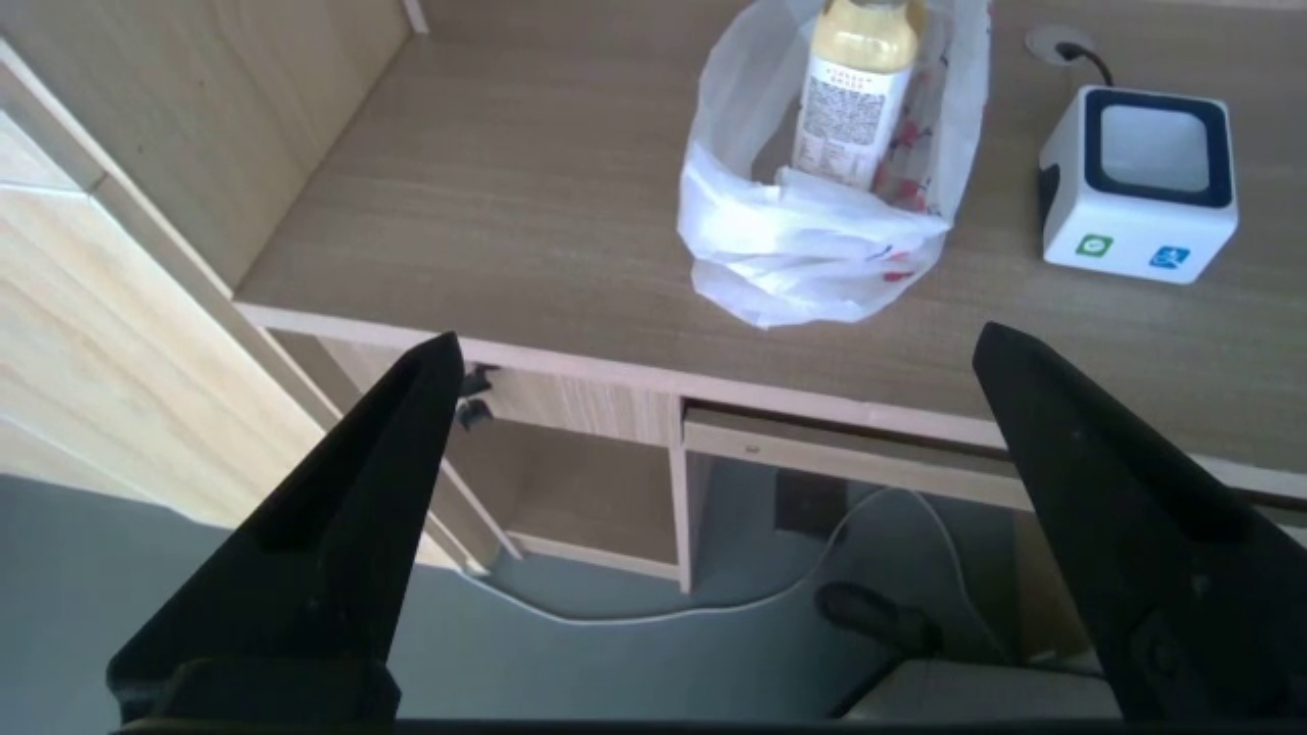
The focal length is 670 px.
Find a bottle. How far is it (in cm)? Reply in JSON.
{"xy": [864, 37], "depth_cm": 34.6}
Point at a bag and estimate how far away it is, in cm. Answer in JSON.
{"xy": [813, 248], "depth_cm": 36.1}
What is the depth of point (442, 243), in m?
0.45
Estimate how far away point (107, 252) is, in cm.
38.6
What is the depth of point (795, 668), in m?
0.91
